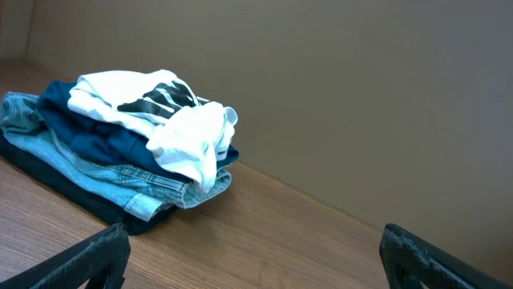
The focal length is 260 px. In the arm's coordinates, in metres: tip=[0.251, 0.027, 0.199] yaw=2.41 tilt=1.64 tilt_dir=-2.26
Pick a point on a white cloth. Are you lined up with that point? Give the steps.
White cloth: pixel (189, 137)
Going straight down, the gripper lands: below the picture
Offset right in the picture ≈ -0.055 m
Offset up in the picture ≈ 0.234 m
Picture right, in the arm's axes = (cos(yaw), sin(yaw)) = (cos(2.41), sin(2.41)) = (-0.744, 0.668)
Picture up, in the arm's axes = (-sin(yaw), cos(yaw)) = (-0.668, -0.744)
Move = offset right * picture right + offset up * picture up = -0.055 * (-0.744, 0.668) + 0.234 * (-0.668, -0.744) = (-0.115, -0.211) m
Goal = tip + move = (0.251, 0.027) + (-0.115, -0.211) = (0.136, -0.184) m
Distance to move = sqrt((-0.115)^2 + (-0.211)^2) = 0.240 m
Lined up (within 0.02 m)? 0.240 >= 0.02, so no
